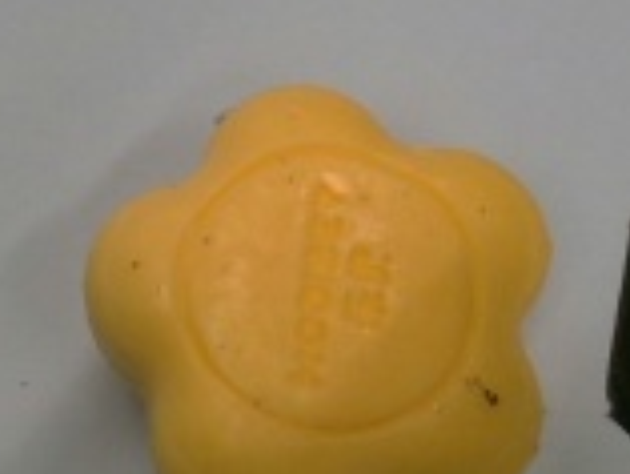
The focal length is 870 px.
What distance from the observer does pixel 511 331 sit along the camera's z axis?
0.12m

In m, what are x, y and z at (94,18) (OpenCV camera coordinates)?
(-0.043, -0.043, 0.165)

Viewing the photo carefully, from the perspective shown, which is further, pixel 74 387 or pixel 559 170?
pixel 559 170

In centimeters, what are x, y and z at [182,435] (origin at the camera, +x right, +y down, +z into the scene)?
(-1.7, 2.5, 10.8)

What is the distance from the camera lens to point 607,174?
0.16 metres

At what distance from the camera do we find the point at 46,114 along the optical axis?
15.7 centimetres

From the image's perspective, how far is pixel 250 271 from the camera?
0.370ft

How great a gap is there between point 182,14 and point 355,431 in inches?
3.69

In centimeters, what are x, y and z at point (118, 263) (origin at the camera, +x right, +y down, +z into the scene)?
(-2.6, 0.3, 11.4)

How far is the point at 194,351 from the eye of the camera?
110 mm

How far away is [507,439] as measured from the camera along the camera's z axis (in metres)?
0.11

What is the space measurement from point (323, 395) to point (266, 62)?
0.254 ft

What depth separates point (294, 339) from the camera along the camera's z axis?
111 mm

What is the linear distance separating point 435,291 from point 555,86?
71 millimetres

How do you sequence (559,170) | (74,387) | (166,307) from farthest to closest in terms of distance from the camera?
(559,170)
(74,387)
(166,307)

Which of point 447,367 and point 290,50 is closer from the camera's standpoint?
point 447,367

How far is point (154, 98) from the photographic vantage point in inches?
6.30

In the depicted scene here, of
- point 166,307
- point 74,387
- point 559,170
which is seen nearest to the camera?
point 166,307

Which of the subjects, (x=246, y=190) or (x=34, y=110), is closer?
(x=246, y=190)

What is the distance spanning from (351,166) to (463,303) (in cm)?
2.3

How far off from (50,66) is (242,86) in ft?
0.12

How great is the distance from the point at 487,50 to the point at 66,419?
0.338 ft

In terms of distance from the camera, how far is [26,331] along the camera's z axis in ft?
0.47
